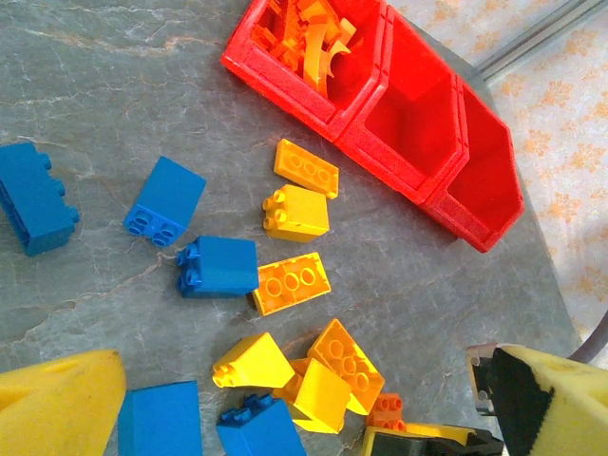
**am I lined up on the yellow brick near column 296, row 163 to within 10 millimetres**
no

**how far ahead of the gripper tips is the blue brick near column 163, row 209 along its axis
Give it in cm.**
12.8 centimetres

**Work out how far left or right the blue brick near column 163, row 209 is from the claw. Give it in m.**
left: 0.081 metres

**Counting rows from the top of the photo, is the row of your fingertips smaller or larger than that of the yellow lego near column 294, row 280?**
larger

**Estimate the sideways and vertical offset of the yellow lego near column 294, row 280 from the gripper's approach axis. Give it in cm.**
left: 0.7 centimetres, then down: 7.8 centimetres

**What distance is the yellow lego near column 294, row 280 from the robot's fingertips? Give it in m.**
0.175 metres

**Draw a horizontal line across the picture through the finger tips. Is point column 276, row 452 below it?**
yes

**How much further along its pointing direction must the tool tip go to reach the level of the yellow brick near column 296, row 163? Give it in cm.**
25.1 centimetres

